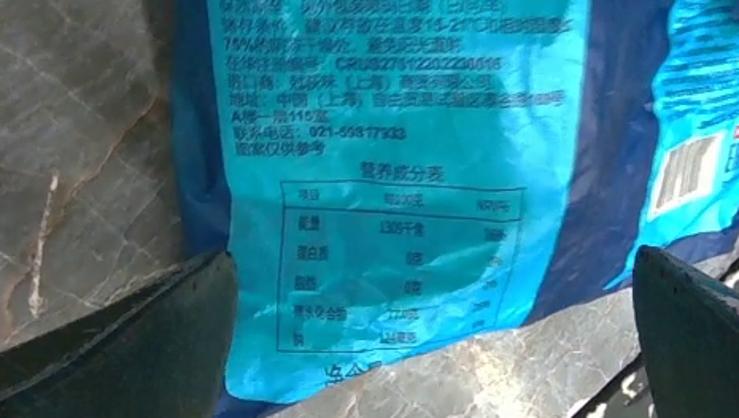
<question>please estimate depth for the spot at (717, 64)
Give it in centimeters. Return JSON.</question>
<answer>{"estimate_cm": 17.3}</answer>
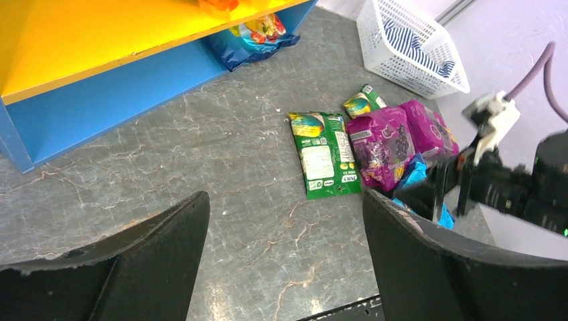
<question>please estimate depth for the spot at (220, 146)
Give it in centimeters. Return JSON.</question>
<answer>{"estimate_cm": 45.1}</answer>
